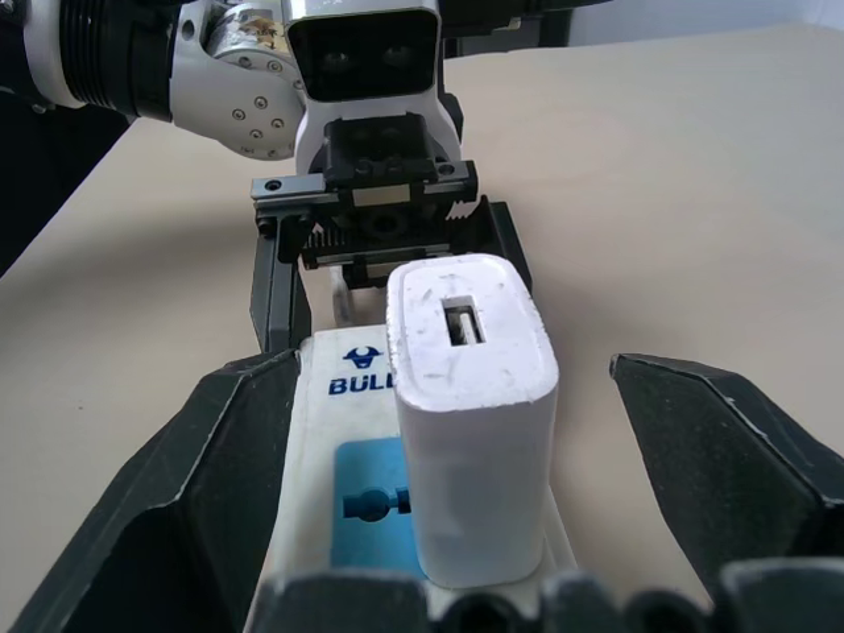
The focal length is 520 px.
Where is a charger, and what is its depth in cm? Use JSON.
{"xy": [472, 397], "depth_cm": 7.5}
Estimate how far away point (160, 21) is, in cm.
21.2
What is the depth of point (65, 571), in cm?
5.3
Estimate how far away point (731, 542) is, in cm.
7.0
